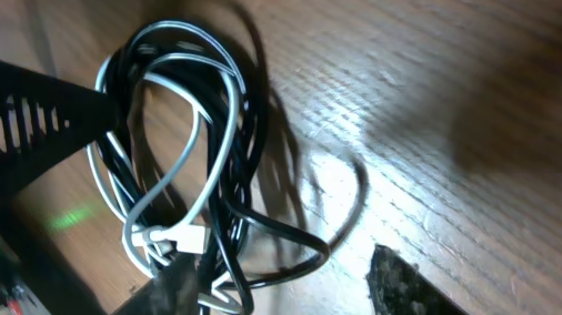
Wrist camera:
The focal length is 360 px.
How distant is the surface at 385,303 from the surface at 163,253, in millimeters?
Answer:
108
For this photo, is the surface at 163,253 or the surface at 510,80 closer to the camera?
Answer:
surface at 510,80
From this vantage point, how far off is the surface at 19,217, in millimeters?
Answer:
330
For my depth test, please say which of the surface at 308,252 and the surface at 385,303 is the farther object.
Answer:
surface at 308,252
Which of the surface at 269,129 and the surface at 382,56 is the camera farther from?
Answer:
surface at 269,129
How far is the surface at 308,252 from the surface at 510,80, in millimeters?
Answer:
97
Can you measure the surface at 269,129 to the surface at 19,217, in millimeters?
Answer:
311
